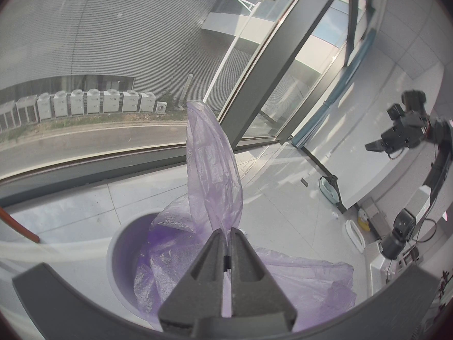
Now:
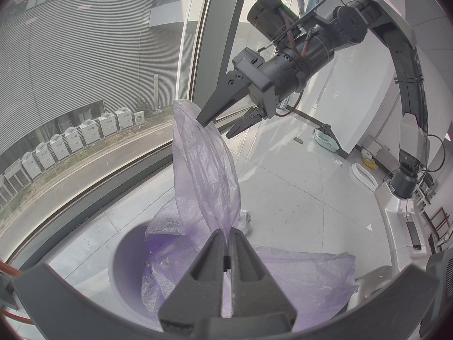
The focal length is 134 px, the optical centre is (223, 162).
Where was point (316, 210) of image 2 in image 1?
[303, 252]
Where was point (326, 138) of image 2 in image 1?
[330, 188]
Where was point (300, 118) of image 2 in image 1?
[311, 162]
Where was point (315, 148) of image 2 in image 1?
[318, 194]
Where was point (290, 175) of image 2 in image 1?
[288, 212]
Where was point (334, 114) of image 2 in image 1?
[344, 168]
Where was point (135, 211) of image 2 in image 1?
[139, 195]
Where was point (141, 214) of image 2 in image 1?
[143, 200]
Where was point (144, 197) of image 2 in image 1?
[151, 186]
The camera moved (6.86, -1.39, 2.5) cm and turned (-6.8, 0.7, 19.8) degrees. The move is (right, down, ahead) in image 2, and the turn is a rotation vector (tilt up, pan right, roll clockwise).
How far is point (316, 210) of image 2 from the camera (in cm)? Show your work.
In image 1: (303, 252)
Lens distortion: too large to triangulate
Estimated depth ~ 66.4 cm
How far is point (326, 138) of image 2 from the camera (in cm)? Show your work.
In image 1: (330, 188)
Lens distortion: too large to triangulate
Estimated depth ~ 171.8 cm
